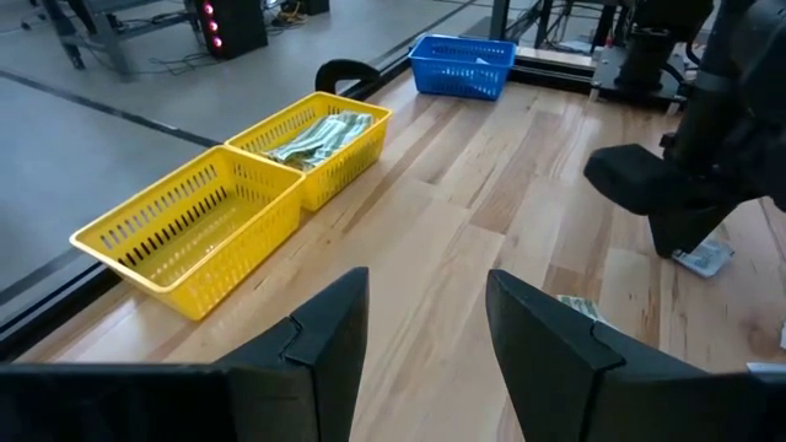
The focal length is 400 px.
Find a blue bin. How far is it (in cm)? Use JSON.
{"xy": [459, 65], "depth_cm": 58.4}
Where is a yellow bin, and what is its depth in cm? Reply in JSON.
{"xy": [194, 231], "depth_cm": 38.0}
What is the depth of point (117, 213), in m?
0.321
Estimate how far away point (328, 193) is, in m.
0.412
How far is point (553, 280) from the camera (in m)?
0.337
